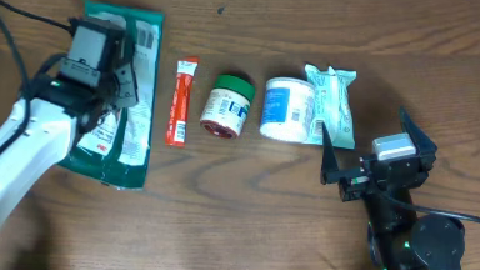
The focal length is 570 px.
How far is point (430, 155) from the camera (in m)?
0.71
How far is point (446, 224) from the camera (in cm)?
59.9
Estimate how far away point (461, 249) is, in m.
0.59
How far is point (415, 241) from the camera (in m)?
0.59
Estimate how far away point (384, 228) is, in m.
0.68
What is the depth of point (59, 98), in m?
0.60
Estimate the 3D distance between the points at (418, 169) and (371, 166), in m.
0.06
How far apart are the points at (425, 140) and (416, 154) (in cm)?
2.9
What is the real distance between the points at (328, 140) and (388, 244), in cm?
14.4
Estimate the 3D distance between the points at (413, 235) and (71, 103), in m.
0.38
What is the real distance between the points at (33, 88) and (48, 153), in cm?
8.3
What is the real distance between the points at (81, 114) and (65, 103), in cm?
2.2
